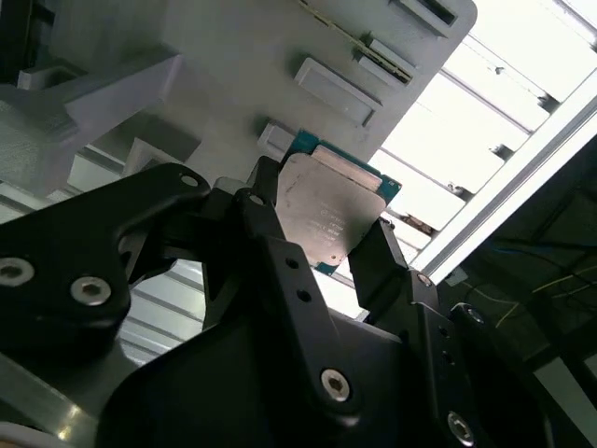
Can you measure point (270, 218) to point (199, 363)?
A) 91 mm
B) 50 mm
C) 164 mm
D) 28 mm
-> B)
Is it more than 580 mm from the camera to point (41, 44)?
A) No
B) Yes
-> A)
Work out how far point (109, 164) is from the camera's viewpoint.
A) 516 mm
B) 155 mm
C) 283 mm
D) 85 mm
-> C)
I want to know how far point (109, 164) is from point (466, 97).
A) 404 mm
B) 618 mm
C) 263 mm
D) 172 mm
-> C)
